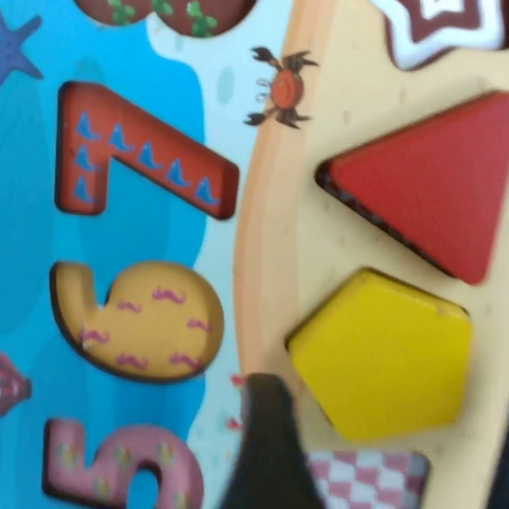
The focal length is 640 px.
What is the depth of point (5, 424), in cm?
15.0
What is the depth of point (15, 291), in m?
0.141
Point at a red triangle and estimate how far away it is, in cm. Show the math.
Position in the image: (431, 191)
Edges: (408, 127), (473, 283)
Apparent size = √((473 - 408)² + (283 - 127)²) = 169 px
Real size ≈ 3.2 cm
Depth = focal length × real size / apparent size = 640 × 3.2 / 169 = 12.1 cm
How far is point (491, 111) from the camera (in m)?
0.113
